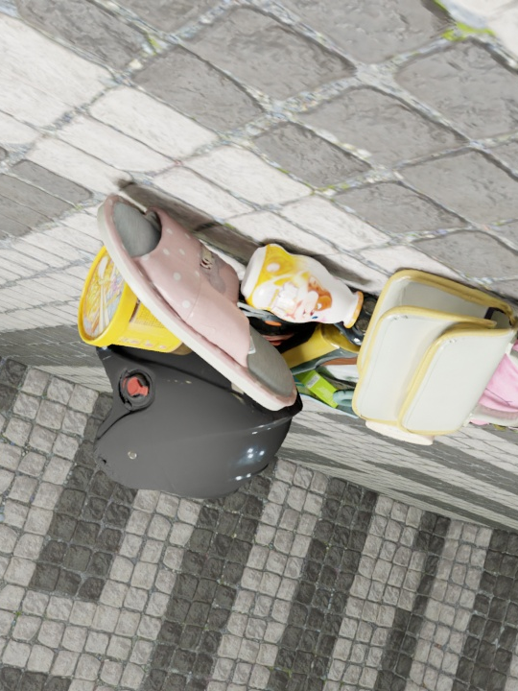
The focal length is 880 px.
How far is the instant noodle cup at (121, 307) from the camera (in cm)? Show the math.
Edges: (102, 247), (189, 353)
True size ≈ 15.2 cm
Size in the image = √((189 − 102)² + (353 − 247)²) = 137 px
Distance from the camera = focal length × true size / size in the image = 880 × 15.2 / 137 = 97.6 cm
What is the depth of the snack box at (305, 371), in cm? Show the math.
Edges: (320, 327), (320, 401)
True size ≈ 10.4 cm
Size in the image = 401 − 327 = 74 px
Distance from the camera = focal length × true size / size in the image = 880 × 10.4 / 74 = 123.7 cm
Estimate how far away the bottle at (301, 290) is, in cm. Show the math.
Edges: (245, 269), (359, 313)
True size ≈ 11.2 cm
Size in the image = √((359 − 245)² + (313 − 269)²) = 122 px
Distance from the camera = focal length × true size / size in the image = 880 × 11.2 / 122 = 80.8 cm
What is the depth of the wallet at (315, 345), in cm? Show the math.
Edges: (283, 358), (356, 347)
True size ≈ 8.5 cm
Size in the image = √((356 − 283)² + (358 − 347)²) = 74 px
Distance from the camera = focal length × true size / size in the image = 880 × 8.5 / 74 = 101.1 cm
